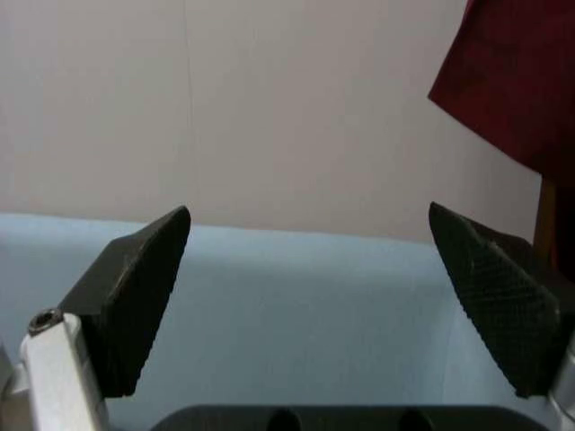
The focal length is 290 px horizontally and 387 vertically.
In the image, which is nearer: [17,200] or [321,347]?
[321,347]

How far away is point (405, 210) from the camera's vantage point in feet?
2.112

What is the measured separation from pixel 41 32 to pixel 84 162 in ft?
0.846

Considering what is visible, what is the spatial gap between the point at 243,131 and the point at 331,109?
21.0 centimetres

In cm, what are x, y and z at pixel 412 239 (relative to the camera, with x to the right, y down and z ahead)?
(28.6, 3.7, 64.8)

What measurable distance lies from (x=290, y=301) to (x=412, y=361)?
0.238m

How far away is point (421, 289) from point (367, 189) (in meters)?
0.210

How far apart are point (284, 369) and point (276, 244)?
0.195 meters

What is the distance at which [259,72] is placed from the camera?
664 millimetres

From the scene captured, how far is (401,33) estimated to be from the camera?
1.937ft

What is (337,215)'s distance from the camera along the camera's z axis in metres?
0.687

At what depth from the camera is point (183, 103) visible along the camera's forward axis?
71.3cm

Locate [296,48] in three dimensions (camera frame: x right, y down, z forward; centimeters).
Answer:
(2.8, -27.5, 63.7)

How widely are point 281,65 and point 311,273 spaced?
34.9cm

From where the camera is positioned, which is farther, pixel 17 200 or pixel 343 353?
pixel 17 200

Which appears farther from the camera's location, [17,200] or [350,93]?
[17,200]

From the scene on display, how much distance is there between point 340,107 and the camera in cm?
64.3

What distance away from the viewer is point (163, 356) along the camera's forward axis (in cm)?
69.5

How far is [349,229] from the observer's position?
2.244ft

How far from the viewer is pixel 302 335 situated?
1.926 ft

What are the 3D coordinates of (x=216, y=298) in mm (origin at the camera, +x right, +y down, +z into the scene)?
(-149, 134, 640)
